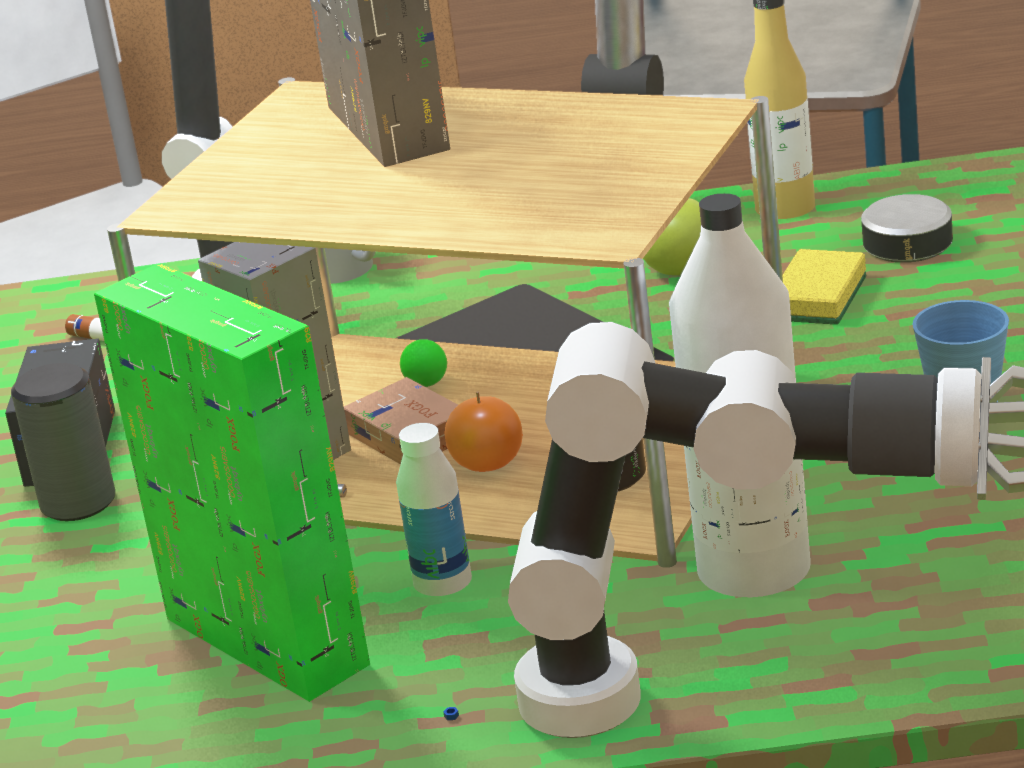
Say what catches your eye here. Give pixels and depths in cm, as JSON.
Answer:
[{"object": "sponge", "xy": [823, 284], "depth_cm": 232.1}]

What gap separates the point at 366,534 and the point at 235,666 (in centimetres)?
19.6

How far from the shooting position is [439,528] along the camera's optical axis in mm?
1960

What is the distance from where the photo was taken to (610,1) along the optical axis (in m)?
2.452

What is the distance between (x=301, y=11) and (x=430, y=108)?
1667 millimetres

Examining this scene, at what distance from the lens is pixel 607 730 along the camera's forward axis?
1804 mm

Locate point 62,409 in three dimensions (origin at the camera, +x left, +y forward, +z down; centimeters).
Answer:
(37.3, 210.9, 2.1)

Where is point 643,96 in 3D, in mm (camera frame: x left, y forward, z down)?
(-111, 2144, -243)

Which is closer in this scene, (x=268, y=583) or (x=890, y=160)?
(x=268, y=583)

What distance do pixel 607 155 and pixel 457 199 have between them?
132mm

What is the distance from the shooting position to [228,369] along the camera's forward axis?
1.765 metres

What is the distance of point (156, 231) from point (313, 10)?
0.264 m

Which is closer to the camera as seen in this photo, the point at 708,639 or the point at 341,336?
the point at 708,639

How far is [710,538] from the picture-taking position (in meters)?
1.923

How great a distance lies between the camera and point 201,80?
7.752ft

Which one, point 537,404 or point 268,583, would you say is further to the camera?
point 537,404

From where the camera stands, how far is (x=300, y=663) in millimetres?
1867

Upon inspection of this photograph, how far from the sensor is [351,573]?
187.5cm
